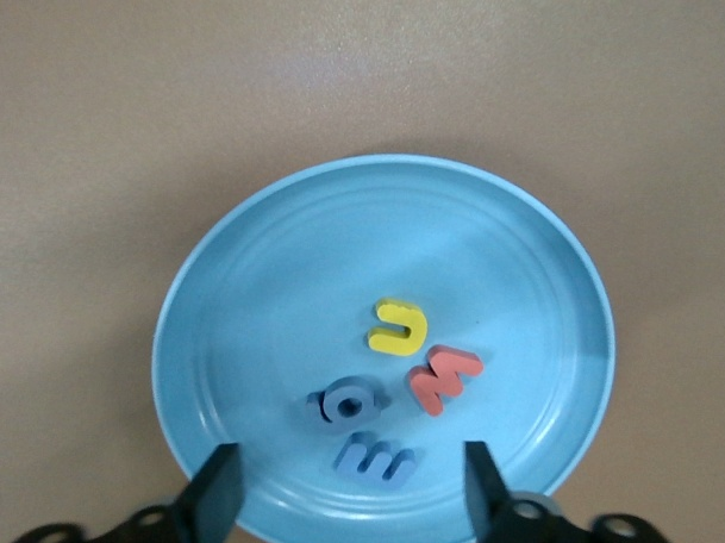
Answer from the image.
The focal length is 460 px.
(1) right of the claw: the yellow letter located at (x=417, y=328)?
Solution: yes
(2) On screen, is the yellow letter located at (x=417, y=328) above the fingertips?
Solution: Yes.
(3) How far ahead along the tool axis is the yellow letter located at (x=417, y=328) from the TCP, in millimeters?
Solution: Looks like 46 mm.
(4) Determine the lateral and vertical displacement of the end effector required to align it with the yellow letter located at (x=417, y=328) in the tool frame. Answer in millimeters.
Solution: You'd move 26 mm to the right and 37 mm up.
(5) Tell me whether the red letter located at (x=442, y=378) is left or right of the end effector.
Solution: The red letter located at (x=442, y=378)? right.
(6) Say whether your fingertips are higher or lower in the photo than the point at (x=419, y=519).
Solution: The fingertips are higher in the photo.
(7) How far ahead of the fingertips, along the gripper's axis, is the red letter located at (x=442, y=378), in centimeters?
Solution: 5.3 cm more.
